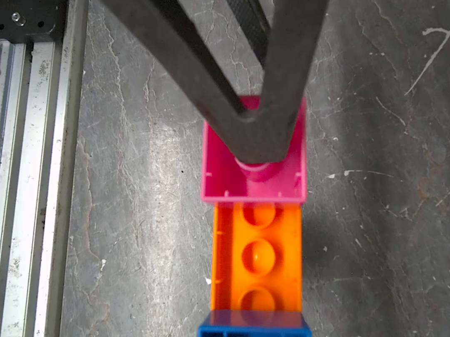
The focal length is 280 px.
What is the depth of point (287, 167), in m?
0.092
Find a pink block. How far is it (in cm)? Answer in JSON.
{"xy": [232, 182], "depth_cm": 9.4}
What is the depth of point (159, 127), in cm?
25.1
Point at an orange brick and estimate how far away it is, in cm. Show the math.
Position in the image: (258, 231)
Opposite edges: (213, 256), (301, 258)
Apparent span = √((301 − 213)² + (258 − 256)²) = 88 px
Actual span ≈ 3.1 cm
Depth = focal length × actual span / apparent span = 280 × 3.1 / 88 = 9.9 cm
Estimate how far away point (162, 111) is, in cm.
25.3
